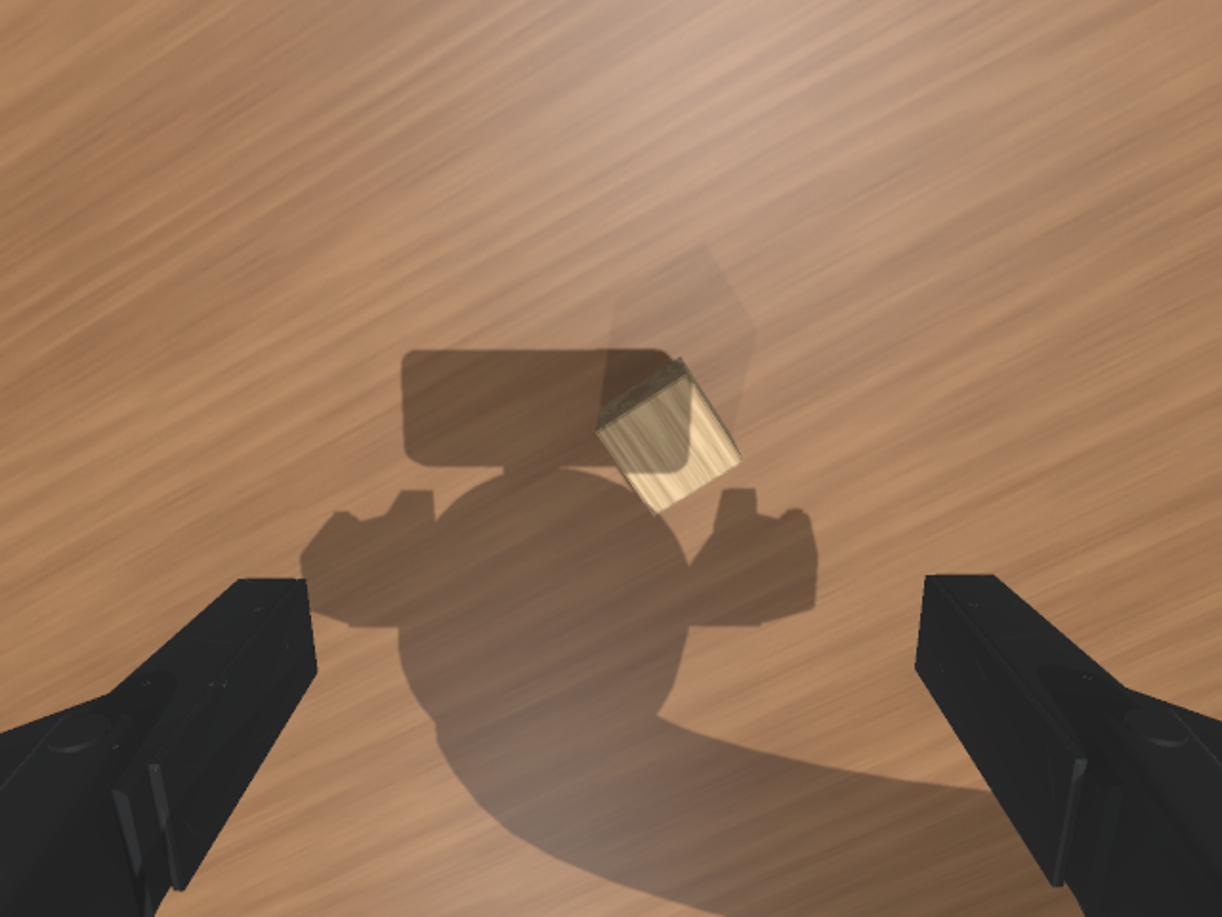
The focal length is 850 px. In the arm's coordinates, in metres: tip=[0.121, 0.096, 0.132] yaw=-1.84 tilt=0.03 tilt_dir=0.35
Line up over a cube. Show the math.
Cube: at (667, 436)
Spot straight below the gripper: (622, 424)
Error right in the image ≈ 0.011 m
Error up in the image ≈ -0.003 m
Image right, in the arm's axes = (cos(yaw), sin(yaw)) = (cos(-1.84), sin(-1.84)) = (-0.266, -0.964)
Image up, in the arm's axes = (-sin(yaw), cos(yaw)) = (0.964, -0.266)
Move = error right · image right + error up · image up = 0.011 · (-0.266, -0.964) + (-0.003) · (0.964, -0.266) = (-0.006, -0.010) m
Goal = tip + move = (0.121, 0.096) + (-0.006, -0.010) = (0.115, 0.086) m
Distance to move = √((-0.006)² + (-0.010)²) = 0.012 m
Lined up to begin with (within 0.02 m)? 0.012 < 0.02, so yes
